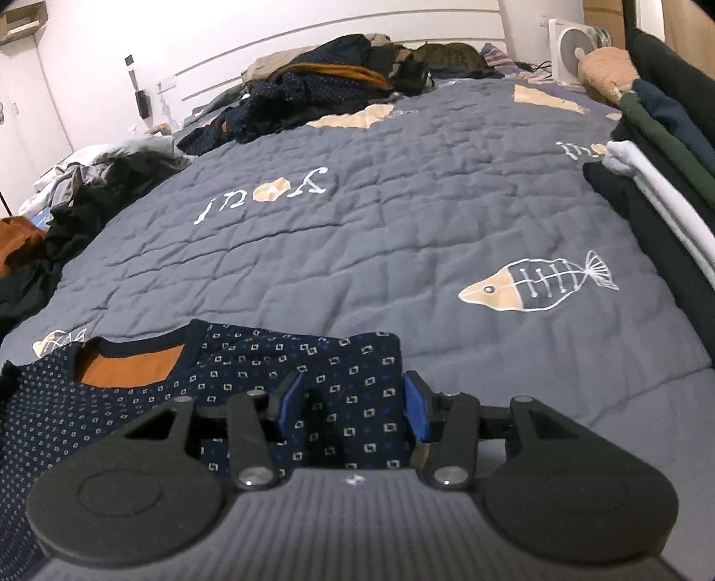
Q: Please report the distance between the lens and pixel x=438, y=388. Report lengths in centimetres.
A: about 19.7 cm
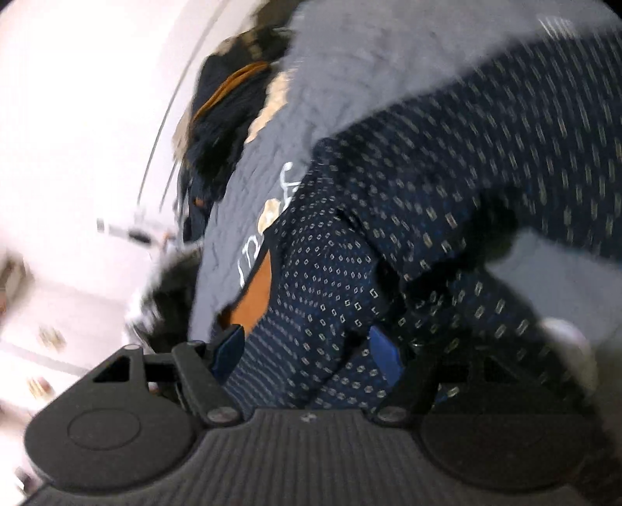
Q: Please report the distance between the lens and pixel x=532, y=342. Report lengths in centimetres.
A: about 10.0 cm
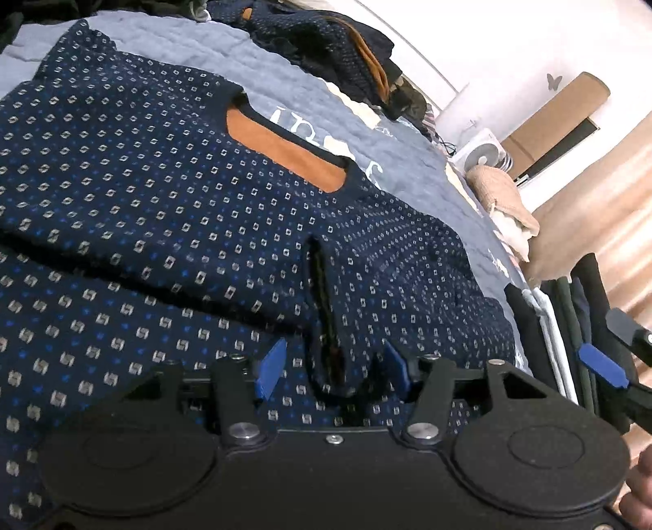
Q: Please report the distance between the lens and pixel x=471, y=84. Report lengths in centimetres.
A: about 149.5 cm
